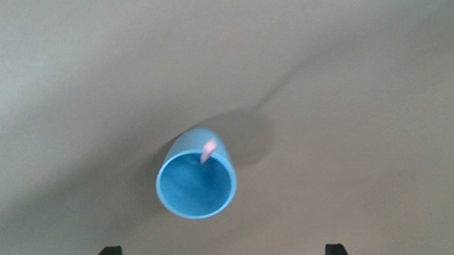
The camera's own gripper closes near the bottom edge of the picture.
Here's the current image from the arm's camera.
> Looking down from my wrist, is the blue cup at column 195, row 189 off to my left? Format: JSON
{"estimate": true}
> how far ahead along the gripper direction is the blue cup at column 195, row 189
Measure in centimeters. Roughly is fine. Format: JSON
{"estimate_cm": 24}
